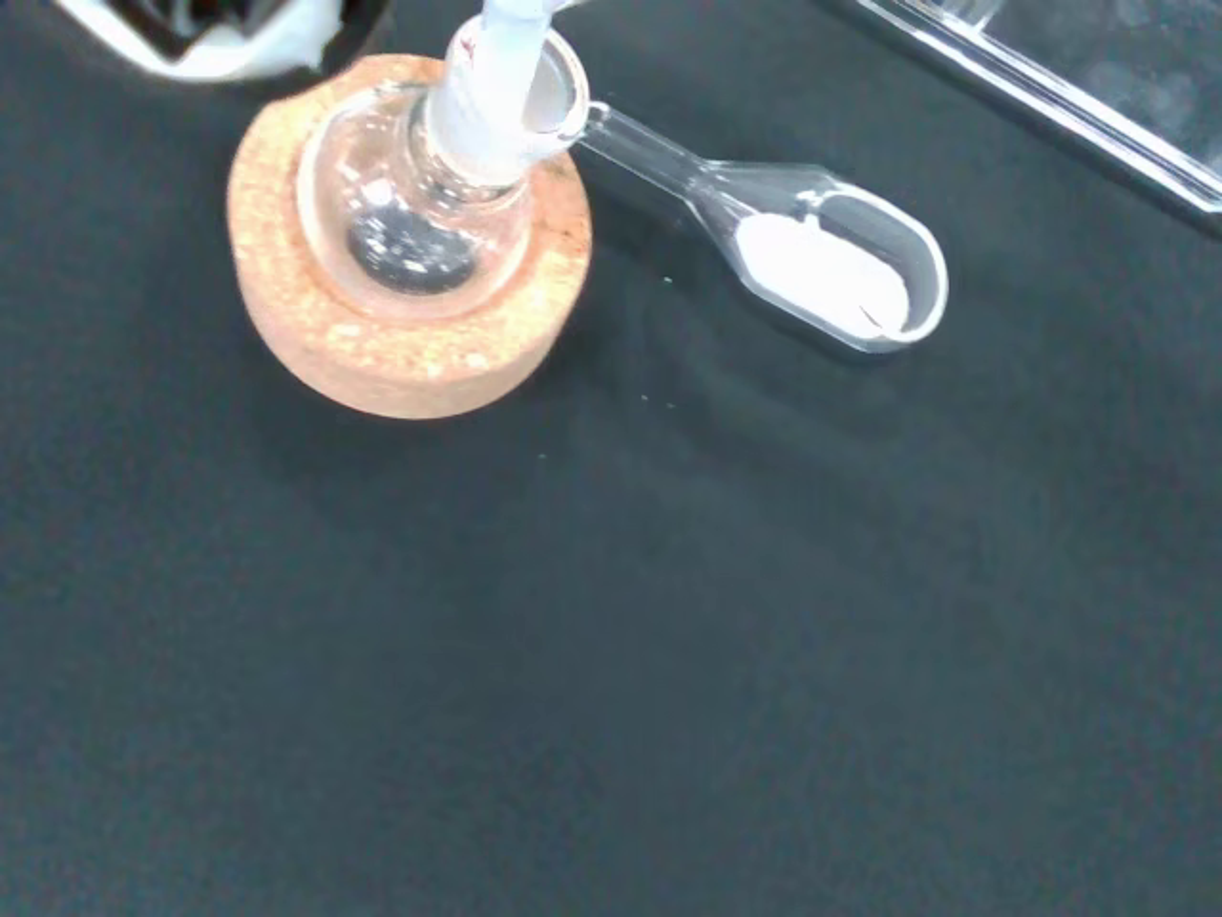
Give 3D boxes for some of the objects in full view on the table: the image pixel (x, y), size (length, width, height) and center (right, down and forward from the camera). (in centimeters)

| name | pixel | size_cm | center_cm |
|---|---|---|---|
| round cork ring | [463, 363] | [7.9, 7.3, 3.0] | [-4.8, -4.7, 27.1] |

